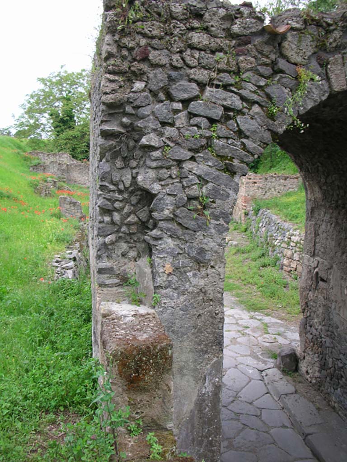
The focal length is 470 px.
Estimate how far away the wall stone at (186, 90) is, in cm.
327.3
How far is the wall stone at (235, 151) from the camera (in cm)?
336.1
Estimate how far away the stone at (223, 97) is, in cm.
331.7
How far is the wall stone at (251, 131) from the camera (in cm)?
335.8
